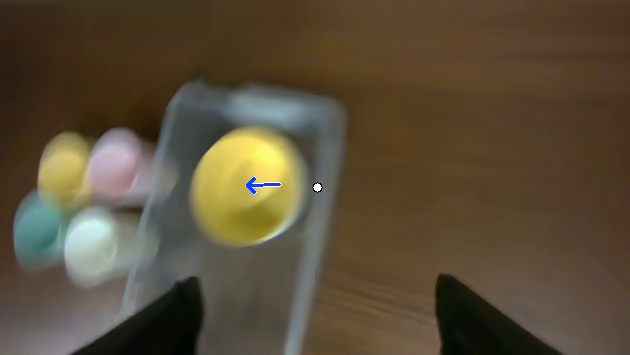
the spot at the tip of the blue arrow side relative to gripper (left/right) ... Left
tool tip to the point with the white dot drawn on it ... 11.8 inches
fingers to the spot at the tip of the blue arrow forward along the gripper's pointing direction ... 10.9 inches
